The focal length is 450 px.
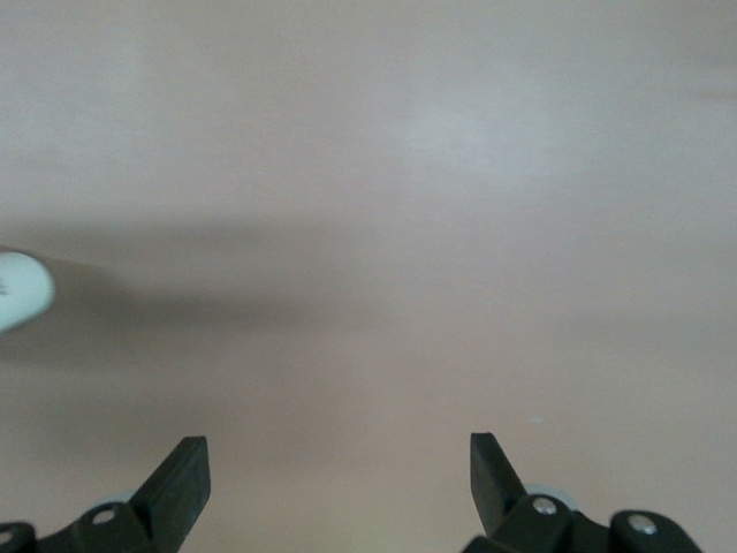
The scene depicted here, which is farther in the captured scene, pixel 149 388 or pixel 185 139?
pixel 149 388

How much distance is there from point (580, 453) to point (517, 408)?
0.349 feet

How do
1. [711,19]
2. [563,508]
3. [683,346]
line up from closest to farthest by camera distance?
[563,508]
[711,19]
[683,346]

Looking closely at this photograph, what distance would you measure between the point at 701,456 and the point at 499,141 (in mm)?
476

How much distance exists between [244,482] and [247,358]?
0.169 metres

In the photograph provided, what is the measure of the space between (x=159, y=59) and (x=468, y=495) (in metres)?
0.615

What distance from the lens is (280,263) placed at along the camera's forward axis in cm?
49.6

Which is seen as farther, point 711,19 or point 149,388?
point 149,388

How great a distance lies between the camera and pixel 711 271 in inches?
19.71

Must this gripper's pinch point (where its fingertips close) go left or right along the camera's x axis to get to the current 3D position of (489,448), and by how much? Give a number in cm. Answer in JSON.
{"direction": "right", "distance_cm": 4.7}

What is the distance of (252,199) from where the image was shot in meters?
0.478

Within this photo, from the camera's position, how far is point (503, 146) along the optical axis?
0.466 m

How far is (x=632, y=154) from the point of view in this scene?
469mm

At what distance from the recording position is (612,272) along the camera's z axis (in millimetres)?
501

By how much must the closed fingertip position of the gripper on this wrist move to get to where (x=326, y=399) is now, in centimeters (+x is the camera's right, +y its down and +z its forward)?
(-4.3, 8.6, 37.4)

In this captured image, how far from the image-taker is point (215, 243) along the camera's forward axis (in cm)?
49.1

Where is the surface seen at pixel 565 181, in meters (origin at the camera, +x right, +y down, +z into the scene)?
(0.209, -0.104, 0.476)

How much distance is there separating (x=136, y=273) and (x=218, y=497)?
0.302 m

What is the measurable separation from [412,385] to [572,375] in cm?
19.2

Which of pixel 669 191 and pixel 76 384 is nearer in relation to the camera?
pixel 669 191

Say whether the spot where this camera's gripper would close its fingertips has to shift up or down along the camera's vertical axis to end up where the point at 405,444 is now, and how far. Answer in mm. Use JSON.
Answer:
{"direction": "down", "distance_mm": 146}

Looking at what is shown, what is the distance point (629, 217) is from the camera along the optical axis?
485 mm

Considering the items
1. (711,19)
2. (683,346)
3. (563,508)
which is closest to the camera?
(563,508)

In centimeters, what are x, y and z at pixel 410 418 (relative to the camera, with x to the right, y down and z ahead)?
(4.8, 17.2, 54.5)

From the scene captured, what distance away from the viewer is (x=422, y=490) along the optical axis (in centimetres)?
56.9

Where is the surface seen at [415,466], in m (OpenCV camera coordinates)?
(0.055, 0.237, 0.560)

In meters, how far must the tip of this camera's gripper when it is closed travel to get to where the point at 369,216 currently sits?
0.344
